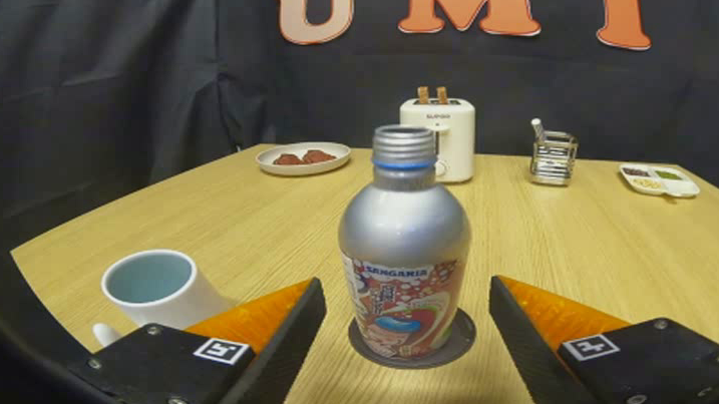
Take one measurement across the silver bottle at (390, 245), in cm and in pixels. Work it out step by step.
Actual size ≈ 6.8 cm
Edges: (339, 245), (468, 245)
Apparent size = 468 - 339 = 129 px
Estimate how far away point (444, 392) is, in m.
0.164
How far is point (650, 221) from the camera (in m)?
0.390
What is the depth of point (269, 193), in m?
0.565
